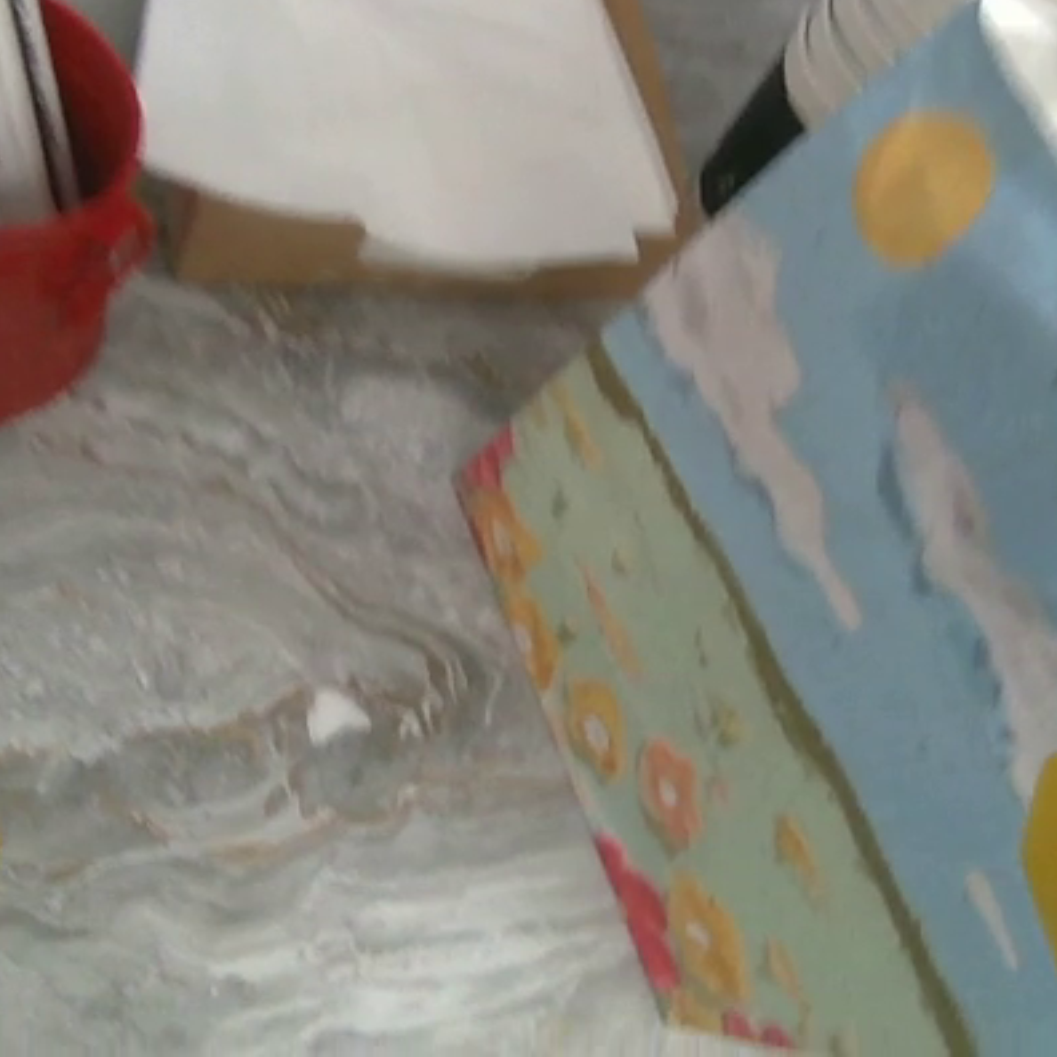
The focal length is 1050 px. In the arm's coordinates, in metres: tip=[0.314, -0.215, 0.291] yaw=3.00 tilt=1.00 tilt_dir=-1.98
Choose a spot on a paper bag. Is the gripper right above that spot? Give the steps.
Paper bag: pixel (879, 577)
Going straight down, the gripper lands at: (170, 930)
Offset right in the image ≈ 0.121 m
Offset up in the image ≈ 0.065 m
Image right, in the arm's axes = (cos(yaw), sin(yaw)) = (cos(3.00), sin(3.00)) = (-0.990, 0.141)
Image up, in the arm's axes = (-sin(yaw), cos(yaw)) = (-0.141, -0.990)
Move = offset right · image right + offset up · image up = 0.121 · (-0.990, 0.141) + 0.065 · (-0.141, -0.990) = (-0.129, -0.047) m
Target = tip + move = (0.314, -0.215) + (-0.129, -0.047) = (0.185, -0.262) m
Length of the move = √((-0.129)² + (-0.047)²) = 0.137 m
Lined up (within 0.02 m)? 0.137 ≥ 0.02, so no
